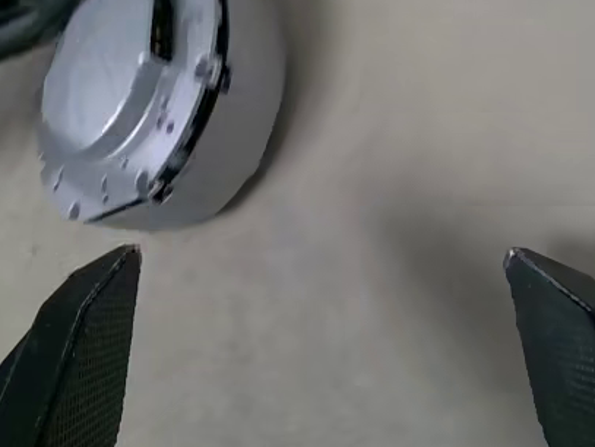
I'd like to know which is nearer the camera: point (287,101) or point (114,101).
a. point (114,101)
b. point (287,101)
a.
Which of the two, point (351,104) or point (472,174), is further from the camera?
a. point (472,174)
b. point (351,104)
b.
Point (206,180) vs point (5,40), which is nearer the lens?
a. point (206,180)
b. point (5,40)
a.
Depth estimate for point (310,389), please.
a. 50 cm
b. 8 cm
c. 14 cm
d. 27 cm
c.
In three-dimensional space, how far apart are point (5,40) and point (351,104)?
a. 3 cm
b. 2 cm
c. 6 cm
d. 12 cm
d.
